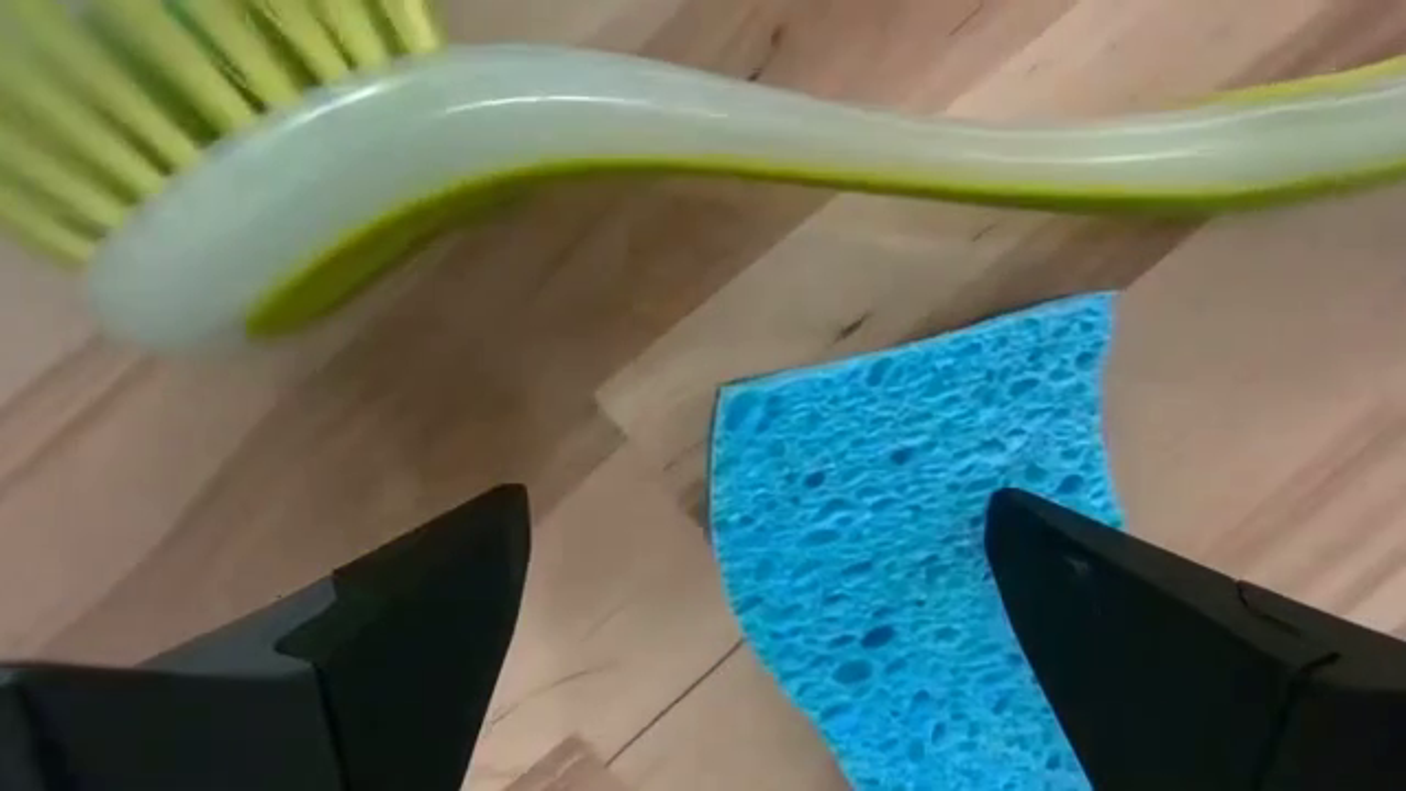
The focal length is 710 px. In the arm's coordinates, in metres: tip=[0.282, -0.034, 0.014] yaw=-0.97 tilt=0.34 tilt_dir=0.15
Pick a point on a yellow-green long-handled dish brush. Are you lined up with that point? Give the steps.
Yellow-green long-handled dish brush: pixel (657, 152)
Spot straight below the gripper: (774, 526)
Gap right in the image ≈ -0.018 m
Gap up in the image ≈ 0.053 m
Image right, in the arm's axes = (cos(yaw), sin(yaw)) = (cos(-0.97), sin(-0.97)) = (0.565, -0.825)
Image up, in the arm's axes = (-sin(yaw), cos(yaw)) = (0.825, 0.565)
Move = gap right · image right + gap up · image up = -0.018 · (0.565, -0.825) + 0.053 · (0.825, 0.565) = (0.034, 0.045) m
Goal = tip + move = (0.282, -0.034) + (0.034, 0.045) = (0.316, 0.011) m
Distance to move = √(0.034² + 0.045²) = 0.056 m
Lined up (within 0.02 m)? 0.056 ≥ 0.02, so no
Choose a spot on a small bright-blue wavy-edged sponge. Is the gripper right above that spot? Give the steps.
Small bright-blue wavy-edged sponge: pixel (923, 528)
Spot straight below the gripper: (774, 526)
Gap right in the image ≈ 0.021 m
Gap up in the image ≈ 0.000 m
Image right, in the arm's axes = (cos(yaw), sin(yaw)) = (cos(-0.97), sin(-0.97)) = (0.565, -0.825)
Image up, in the arm's axes = (-sin(yaw), cos(yaw)) = (0.825, 0.565)
Move = gap right · image right + gap up · image up = 0.021 · (0.565, -0.825) + 0.000 · (0.825, 0.565) = (0.012, -0.017) m
Goal = tip + move = (0.282, -0.034) + (0.012, -0.017) = (0.294, -0.051) m
Distance to move = √(0.012² + (-0.017)²) = 0.021 m
Lined up (within 0.02 m)? 0.021 ≥ 0.02, so no
